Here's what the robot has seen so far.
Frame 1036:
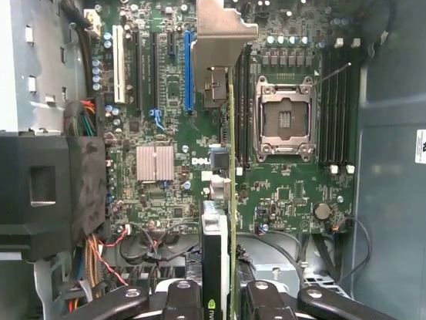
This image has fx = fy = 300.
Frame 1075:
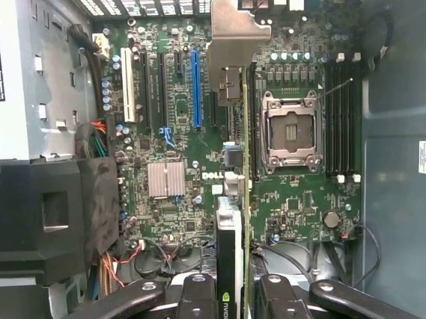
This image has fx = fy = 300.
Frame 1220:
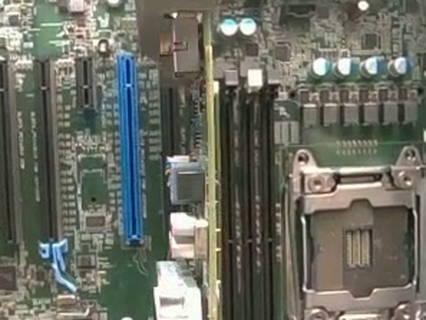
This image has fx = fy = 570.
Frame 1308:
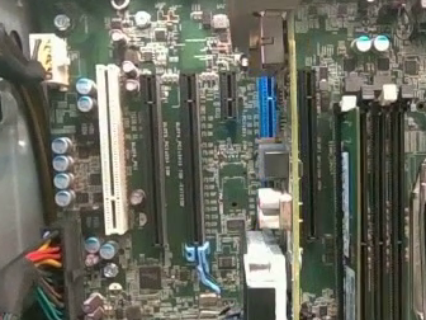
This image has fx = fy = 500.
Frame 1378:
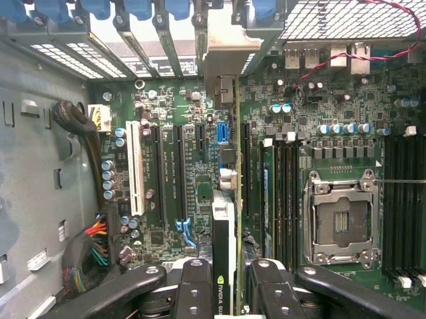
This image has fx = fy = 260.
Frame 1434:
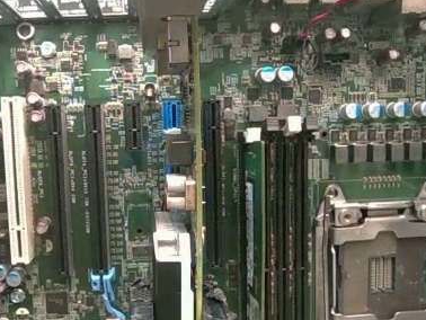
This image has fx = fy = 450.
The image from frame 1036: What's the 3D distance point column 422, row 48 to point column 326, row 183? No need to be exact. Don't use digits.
Seventeen centimetres.

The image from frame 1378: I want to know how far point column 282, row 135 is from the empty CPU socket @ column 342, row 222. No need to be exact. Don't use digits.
Eleven centimetres.

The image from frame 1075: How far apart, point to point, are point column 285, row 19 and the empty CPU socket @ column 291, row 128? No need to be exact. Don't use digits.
Thirteen centimetres.

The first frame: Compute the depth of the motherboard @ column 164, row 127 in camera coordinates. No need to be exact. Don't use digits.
Thirty-seven centimetres.

